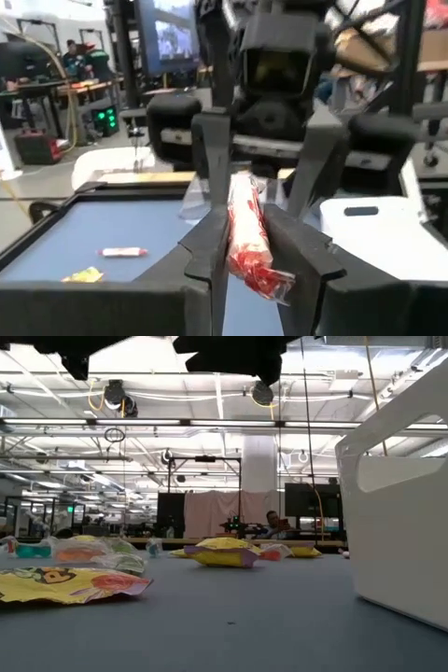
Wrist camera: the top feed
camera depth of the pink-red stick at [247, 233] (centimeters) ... 8.9
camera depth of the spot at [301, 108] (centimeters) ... 22.2
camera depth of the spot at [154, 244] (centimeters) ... 54.5
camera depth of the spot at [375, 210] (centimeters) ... 48.9
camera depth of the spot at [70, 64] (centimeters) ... 456.8
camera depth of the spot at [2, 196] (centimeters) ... 299.1
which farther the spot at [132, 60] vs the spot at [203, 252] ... spot at [132, 60]
